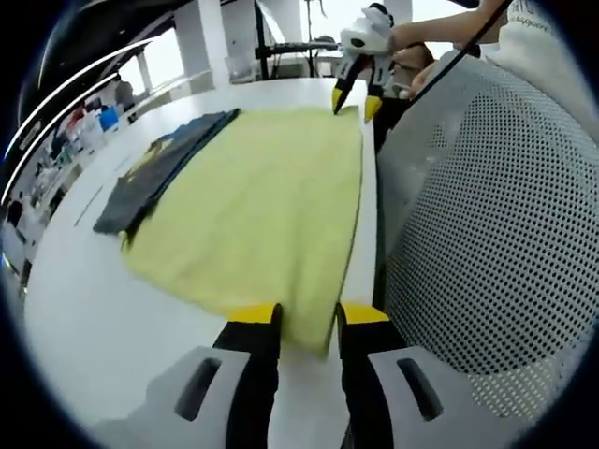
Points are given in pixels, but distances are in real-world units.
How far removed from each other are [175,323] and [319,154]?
22.7cm

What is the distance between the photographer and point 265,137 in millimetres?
269

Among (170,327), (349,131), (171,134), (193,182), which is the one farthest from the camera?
(171,134)

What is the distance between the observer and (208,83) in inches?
106.50

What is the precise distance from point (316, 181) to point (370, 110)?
0.180 m

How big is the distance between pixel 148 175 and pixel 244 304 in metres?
0.285

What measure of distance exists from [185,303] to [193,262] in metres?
0.037

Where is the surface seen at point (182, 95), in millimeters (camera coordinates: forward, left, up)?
(2127, 1887, 1884)

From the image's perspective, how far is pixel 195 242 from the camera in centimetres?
15.8

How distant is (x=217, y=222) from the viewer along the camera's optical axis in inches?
6.76

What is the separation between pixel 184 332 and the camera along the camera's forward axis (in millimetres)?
109

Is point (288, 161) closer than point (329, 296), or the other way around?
point (329, 296)

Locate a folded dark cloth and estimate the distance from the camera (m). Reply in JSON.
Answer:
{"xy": [163, 168], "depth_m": 0.246}

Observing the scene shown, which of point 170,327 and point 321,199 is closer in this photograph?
point 170,327

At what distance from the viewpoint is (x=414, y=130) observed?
15.6 centimetres

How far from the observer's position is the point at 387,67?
0.751 ft

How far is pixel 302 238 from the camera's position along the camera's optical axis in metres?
0.155

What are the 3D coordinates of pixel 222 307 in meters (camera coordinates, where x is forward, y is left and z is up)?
(0.122, 0.061, -0.062)
